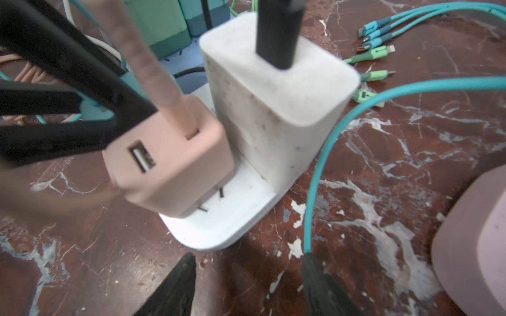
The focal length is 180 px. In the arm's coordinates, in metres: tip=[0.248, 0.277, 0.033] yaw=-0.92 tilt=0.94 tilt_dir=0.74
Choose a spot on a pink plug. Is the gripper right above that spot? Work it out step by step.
Pink plug: at (169, 163)
Going straight down, the gripper lands at: (249, 260)
Gap right in the image ≈ -0.018 m
Gap up in the image ≈ 0.029 m
Image right, in the arm's axes = (cos(yaw), sin(yaw)) = (cos(-0.92), sin(-0.92)) = (0.606, -0.796)
Image up, in the arm's axes = (-sin(yaw), cos(yaw)) = (0.796, 0.606)
Move = gap right · image right + gap up · image up = -0.018 · (0.606, -0.796) + 0.029 · (0.796, 0.606) = (0.012, 0.032) m
Target = tip + move = (0.248, 0.277) + (0.012, 0.032) = (0.260, 0.309) m
Length of the move = √(0.012² + 0.032²) = 0.034 m
Lined up (within 0.02 m)? 0.034 ≥ 0.02, so no
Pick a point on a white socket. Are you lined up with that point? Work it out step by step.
White socket: at (232, 219)
Going straight down, the gripper lands at: (249, 260)
Gap right in the image ≈ -0.005 m
Gap up in the image ≈ 0.019 m
Image right, in the arm's axes = (cos(yaw), sin(yaw)) = (cos(-0.92), sin(-0.92)) = (0.606, -0.796)
Image up, in the arm's axes = (-sin(yaw), cos(yaw)) = (0.796, 0.606)
Move = gap right · image right + gap up · image up = -0.005 · (0.606, -0.796) + 0.019 · (0.796, 0.606) = (0.012, 0.015) m
Target = tip + move = (0.248, 0.277) + (0.012, 0.015) = (0.260, 0.292) m
Length of the move = √(0.012² + 0.015²) = 0.019 m
Lined up (within 0.02 m)? 0.019 < 0.02, so yes
